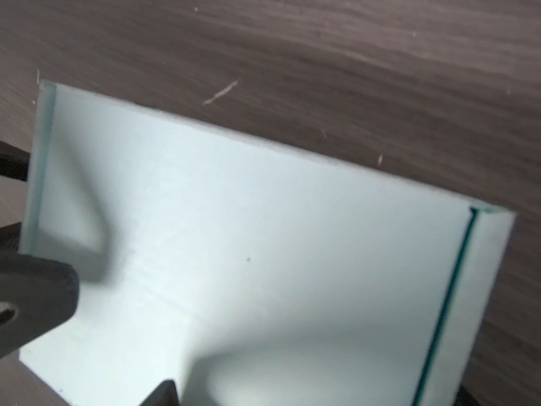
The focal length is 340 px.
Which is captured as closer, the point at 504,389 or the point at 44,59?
the point at 504,389

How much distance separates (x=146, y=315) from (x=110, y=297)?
1.7 centimetres

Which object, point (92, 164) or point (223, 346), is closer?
point (223, 346)

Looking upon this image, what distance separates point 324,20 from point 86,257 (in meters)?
0.117

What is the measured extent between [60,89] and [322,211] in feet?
0.350

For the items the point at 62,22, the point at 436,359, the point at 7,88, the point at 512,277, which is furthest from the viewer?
the point at 7,88

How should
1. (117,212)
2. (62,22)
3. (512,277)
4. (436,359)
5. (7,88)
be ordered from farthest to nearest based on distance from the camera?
(7,88)
(62,22)
(117,212)
(512,277)
(436,359)

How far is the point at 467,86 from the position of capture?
9.8cm

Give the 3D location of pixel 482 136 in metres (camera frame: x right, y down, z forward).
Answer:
(0.064, -0.019, 0.095)

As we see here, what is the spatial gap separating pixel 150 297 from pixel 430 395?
0.265 feet

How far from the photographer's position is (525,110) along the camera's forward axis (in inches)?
3.51

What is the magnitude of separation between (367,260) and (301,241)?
0.017 m

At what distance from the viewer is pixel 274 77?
141 mm

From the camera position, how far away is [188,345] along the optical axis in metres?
0.099

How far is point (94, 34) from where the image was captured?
223mm

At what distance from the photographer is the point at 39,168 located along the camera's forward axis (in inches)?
5.29

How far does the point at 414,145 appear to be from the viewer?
0.107 m

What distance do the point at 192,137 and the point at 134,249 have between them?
38 millimetres

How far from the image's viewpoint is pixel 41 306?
10.3 centimetres

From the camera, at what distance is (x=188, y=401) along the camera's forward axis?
9.9 cm

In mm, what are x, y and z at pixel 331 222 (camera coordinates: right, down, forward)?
(14, 4, 77)

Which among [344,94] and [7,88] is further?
[7,88]

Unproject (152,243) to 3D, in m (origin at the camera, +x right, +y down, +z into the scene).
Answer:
(-0.034, 0.011, 0.107)
